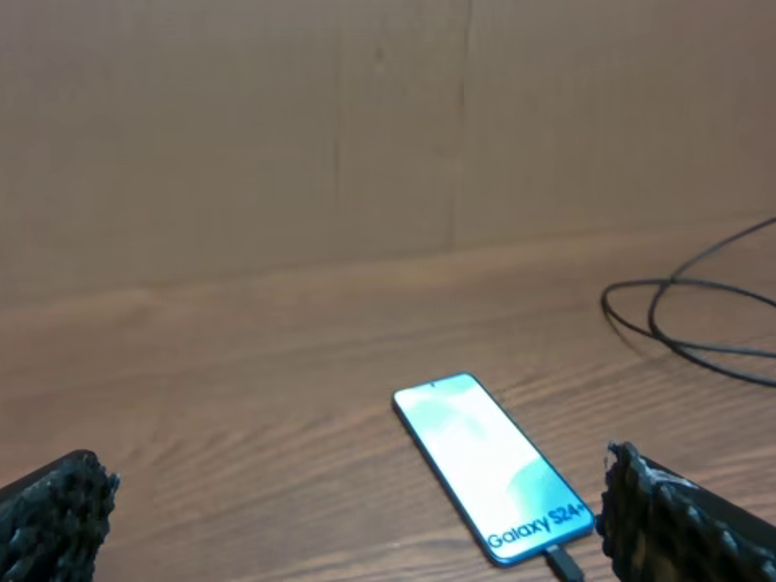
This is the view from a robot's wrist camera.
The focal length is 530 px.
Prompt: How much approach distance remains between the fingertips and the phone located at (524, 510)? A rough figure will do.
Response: roughly 17 cm

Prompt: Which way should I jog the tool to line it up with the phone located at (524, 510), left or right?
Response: right

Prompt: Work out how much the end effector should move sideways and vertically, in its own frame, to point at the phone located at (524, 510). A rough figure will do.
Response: right 10 cm and down 20 cm

